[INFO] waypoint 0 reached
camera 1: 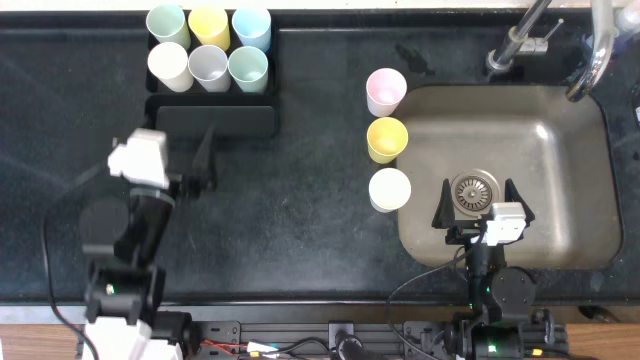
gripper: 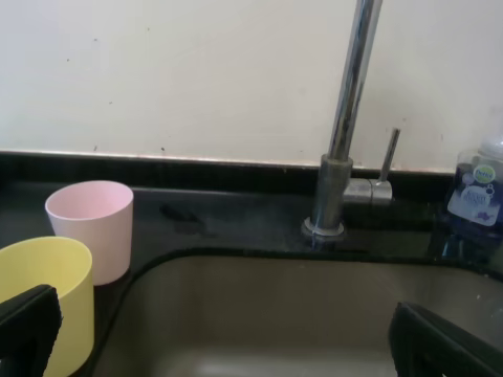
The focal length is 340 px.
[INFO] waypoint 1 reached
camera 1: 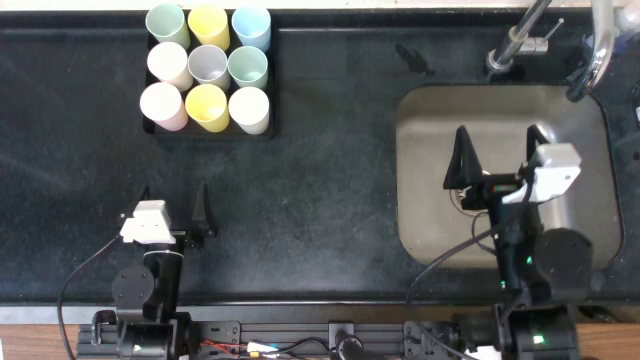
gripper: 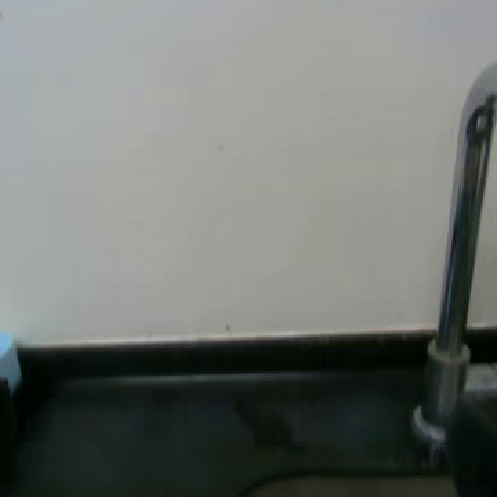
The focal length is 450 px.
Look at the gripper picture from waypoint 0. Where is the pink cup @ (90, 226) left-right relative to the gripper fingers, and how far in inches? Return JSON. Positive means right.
{"right_in": -4.7}

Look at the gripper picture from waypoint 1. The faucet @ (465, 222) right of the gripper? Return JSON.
{"answer": true}

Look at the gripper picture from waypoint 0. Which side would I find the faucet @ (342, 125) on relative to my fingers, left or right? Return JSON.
{"answer": "right"}

